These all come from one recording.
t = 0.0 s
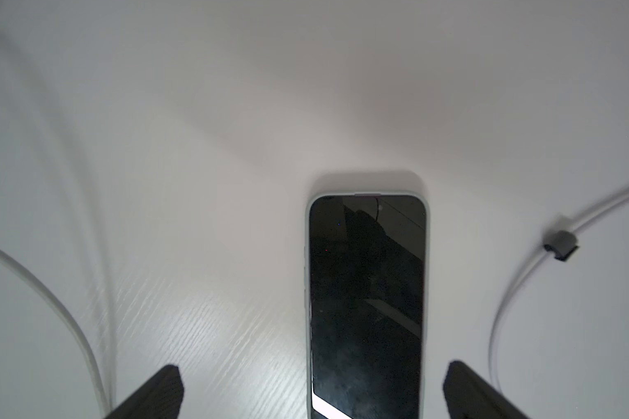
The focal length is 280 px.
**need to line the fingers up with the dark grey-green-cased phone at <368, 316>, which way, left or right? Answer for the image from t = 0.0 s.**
Should be right.

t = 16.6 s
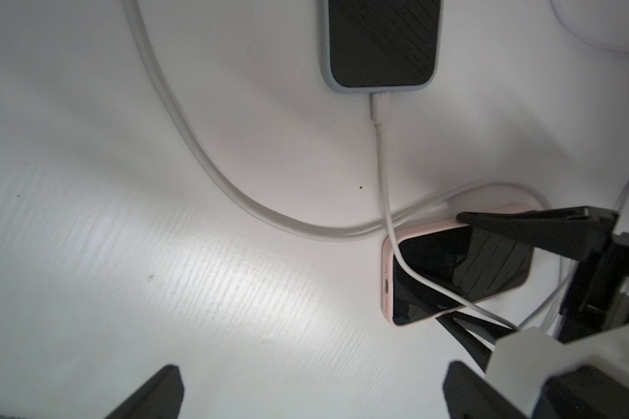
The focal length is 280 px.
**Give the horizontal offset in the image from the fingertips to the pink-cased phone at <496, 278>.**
Best guess: 16.1 centimeters to the right.

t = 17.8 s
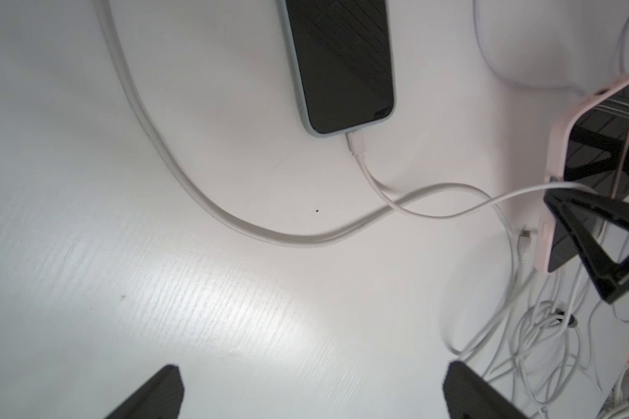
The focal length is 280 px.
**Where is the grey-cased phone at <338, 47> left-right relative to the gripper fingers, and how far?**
1.4 centimeters to the right or so.

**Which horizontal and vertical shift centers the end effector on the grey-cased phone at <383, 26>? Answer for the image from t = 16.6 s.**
Correction is 3.8 centimeters to the right and 10.7 centimeters up.

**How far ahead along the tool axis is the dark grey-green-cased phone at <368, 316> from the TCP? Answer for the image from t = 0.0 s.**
About 6.9 centimeters.

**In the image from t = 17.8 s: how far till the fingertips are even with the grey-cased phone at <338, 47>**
Close to 14.6 centimeters.

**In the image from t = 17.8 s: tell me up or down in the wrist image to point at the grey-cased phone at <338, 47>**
Head up to aim at the grey-cased phone at <338, 47>.

